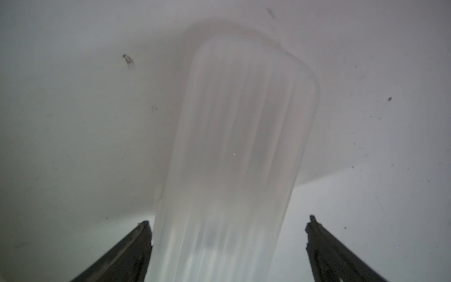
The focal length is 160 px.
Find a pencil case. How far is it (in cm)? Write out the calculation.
Pixel: (234, 146)
Opposite edges: (172, 151), (296, 173)
Size in pixels = √((296 − 172)² + (173 − 151)²) = 126 px
True size ≈ 8.9 cm
Distance = focal length × true size ÷ size in pixels = 160 × 8.9 ÷ 126 = 11.3 cm
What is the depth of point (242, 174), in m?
0.110
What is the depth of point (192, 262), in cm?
11.3
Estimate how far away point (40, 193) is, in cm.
9.3
